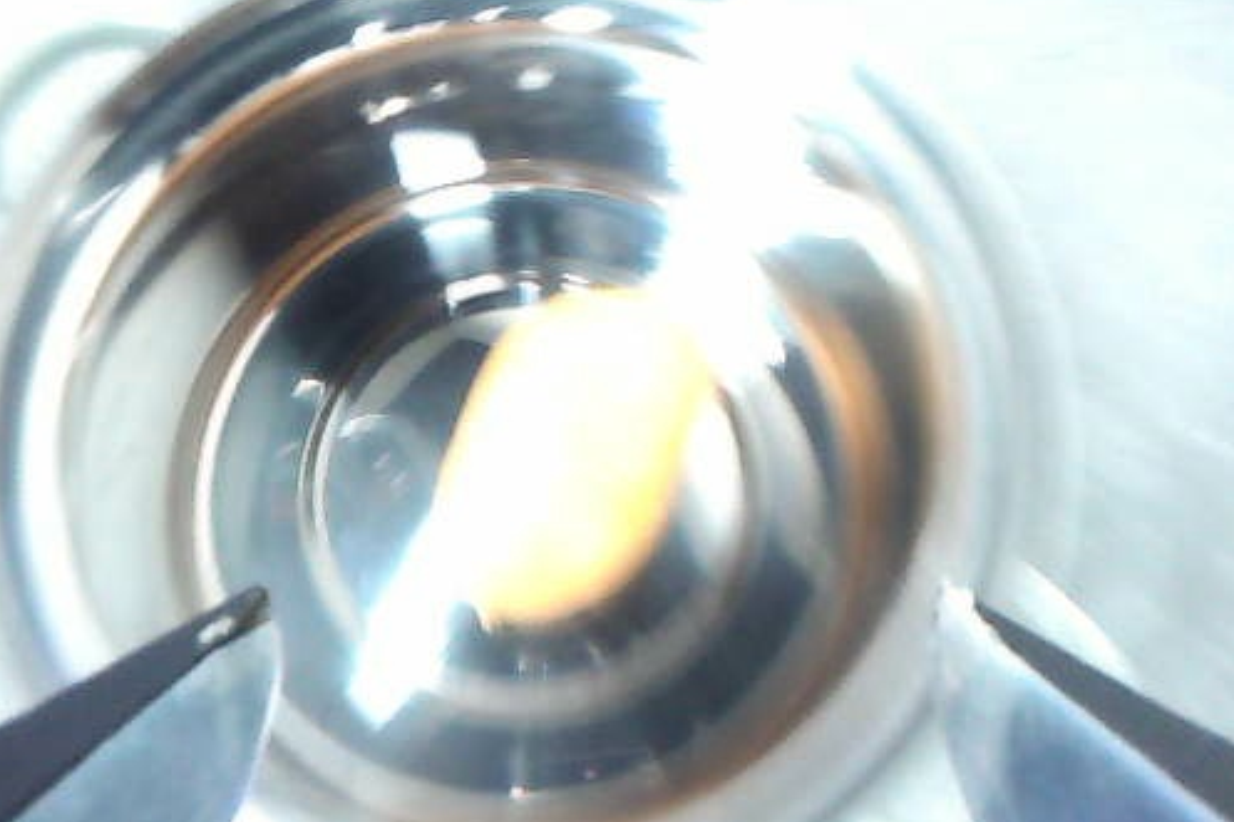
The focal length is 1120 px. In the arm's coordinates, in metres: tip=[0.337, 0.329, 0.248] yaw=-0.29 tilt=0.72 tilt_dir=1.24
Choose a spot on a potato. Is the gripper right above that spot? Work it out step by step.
Potato: at (569, 458)
Going straight down, the gripper lands at: (575, 729)
Gap right in the image: about -0.004 m
Gap up in the image: about 0.056 m
Image right, in the arm's axes = (cos(yaw), sin(yaw)) = (cos(-0.29), sin(-0.29)) = (0.958, -0.286)
Image up, in the arm's axes = (-sin(yaw), cos(yaw)) = (0.286, 0.958)
Move = gap right * image right + gap up * image up = -0.004 * (0.958, -0.286) + 0.056 * (0.286, 0.958) = (0.012, 0.055) m
Goal = tip + move = (0.337, 0.329) + (0.012, 0.055) = (0.349, 0.384) m
Length of the move = sqrt(0.012^2 + 0.055^2) = 0.056 m
Lined up (within 0.02 m)? 0.056 >= 0.02, so no
